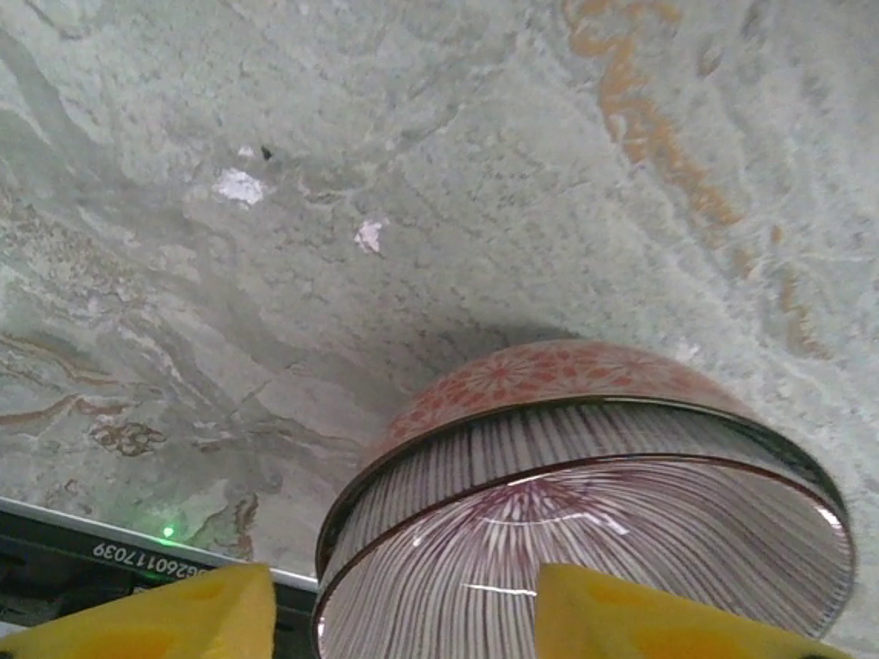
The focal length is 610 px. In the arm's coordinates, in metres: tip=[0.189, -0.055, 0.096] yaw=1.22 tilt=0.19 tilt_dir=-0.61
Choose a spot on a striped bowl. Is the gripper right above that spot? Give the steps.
Striped bowl: at (679, 500)
Where the gripper would land: (410, 452)
Gap right in the picture ≈ 0.068 m
Gap up in the picture ≈ -0.035 m
Picture right, in the arm's axes = (cos(yaw), sin(yaw)) = (cos(1.22), sin(1.22)) = (0.344, 0.939)
Picture up, in the arm's axes = (-sin(yaw), cos(yaw)) = (-0.939, 0.344)
Move = gap right × picture right + gap up × picture up = 0.068 × (0.344, 0.939) + (-0.035) × (-0.939, 0.344) = (0.056, 0.052) m
New position = tip + move = (0.189, -0.055) + (0.056, 0.052) = (0.245, -0.003) m
Distance to move = √(0.056² + 0.052²) = 0.076 m
Lined up (within 0.02 m)? 0.076 ≥ 0.02, so no
